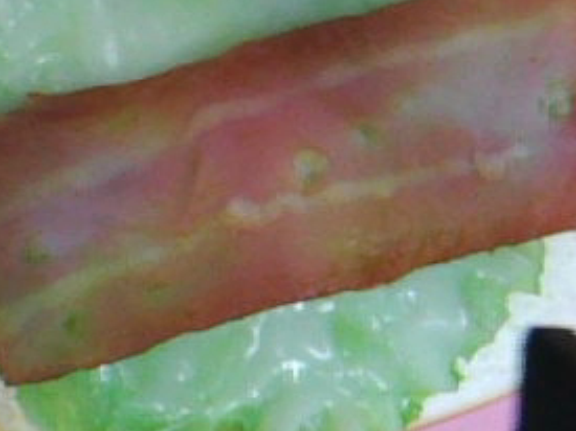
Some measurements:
**how far away is the point at <541, 222> from the camera in this shot
Measure in cm.**
17.3

**how far away is the point at <68, 342> from the camera in this shot
Measure in cm.**
16.2

**how far away is the point at <225, 245> from the camera in this shot
Measure in cm.**
16.1

**how far away is the point at <271, 32> from the camera in this shot
Measure in cm.**
16.4

**how far away is the point at <315, 363> from the camera in this shot
Measure in cm.**
17.8

**how far away is the point at <510, 78> from the camera in this shot
Measure in cm.**
16.7

